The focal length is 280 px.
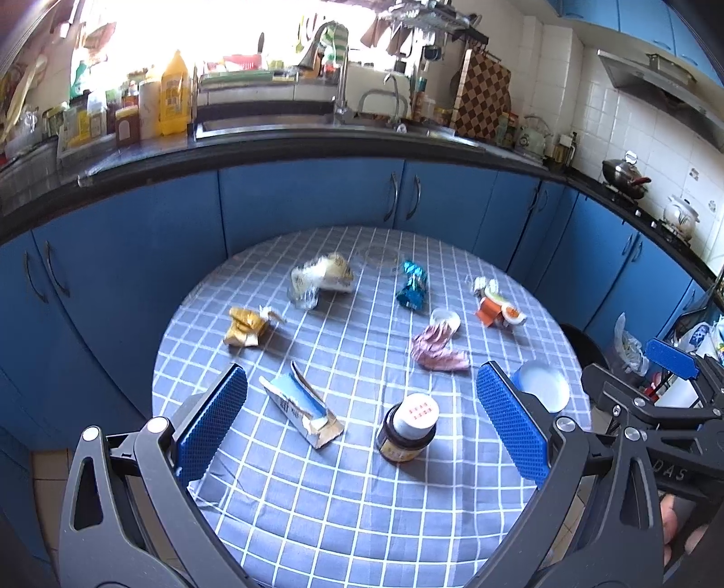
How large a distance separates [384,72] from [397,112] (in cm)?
17.5

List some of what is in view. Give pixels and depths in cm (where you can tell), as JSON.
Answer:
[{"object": "clear round lid", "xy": [378, 256]}, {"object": "torn blue carton", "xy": [301, 410], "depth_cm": 22.1}, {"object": "teal foil wrapper", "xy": [412, 290], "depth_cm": 37.0}, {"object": "yellow wrapper", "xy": [247, 326], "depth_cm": 30.5}, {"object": "orange carton", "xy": [496, 310], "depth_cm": 35.4}, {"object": "round checked table", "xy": [362, 507], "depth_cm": 17.9}]

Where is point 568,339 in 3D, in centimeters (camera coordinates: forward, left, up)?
(51.9, -48.9, -11.4)

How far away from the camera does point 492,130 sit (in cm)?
111.2

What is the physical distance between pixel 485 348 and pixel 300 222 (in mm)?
385

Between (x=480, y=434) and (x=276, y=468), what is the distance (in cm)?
20.1

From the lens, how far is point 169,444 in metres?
0.059

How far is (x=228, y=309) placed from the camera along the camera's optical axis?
33.7 centimetres

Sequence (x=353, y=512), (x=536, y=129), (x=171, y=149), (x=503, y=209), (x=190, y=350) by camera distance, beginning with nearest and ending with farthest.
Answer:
(x=353, y=512)
(x=190, y=350)
(x=171, y=149)
(x=503, y=209)
(x=536, y=129)

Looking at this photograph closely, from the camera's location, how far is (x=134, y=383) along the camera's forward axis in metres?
0.469

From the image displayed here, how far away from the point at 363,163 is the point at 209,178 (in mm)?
285

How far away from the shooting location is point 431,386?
0.944 feet

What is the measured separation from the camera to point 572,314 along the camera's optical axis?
46.71 inches

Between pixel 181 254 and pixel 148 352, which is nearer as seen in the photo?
pixel 181 254

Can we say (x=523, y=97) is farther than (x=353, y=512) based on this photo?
Yes

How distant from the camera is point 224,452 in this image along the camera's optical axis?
0.197 m

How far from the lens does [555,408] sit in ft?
0.700

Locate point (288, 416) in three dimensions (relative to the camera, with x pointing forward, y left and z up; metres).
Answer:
(0.237, 0.068, -0.118)
